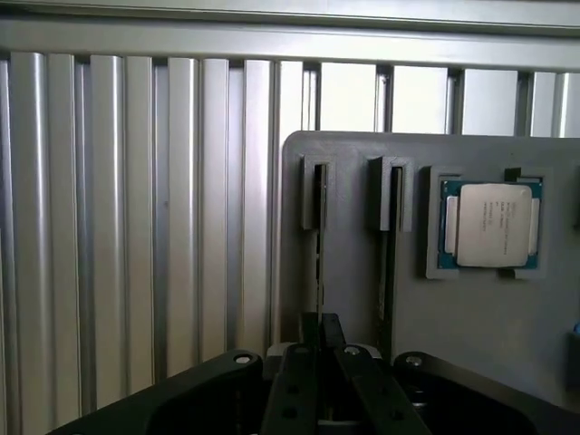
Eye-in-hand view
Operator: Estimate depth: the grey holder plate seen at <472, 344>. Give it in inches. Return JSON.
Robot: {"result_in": 7.7}
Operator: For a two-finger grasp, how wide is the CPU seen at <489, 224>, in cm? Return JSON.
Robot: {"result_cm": 5.2}
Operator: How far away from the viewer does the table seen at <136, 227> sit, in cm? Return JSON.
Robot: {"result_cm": 19.2}
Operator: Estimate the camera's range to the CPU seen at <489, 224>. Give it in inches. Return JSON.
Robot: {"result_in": 7.0}
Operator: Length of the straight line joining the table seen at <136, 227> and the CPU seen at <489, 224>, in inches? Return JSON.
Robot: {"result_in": 7.3}
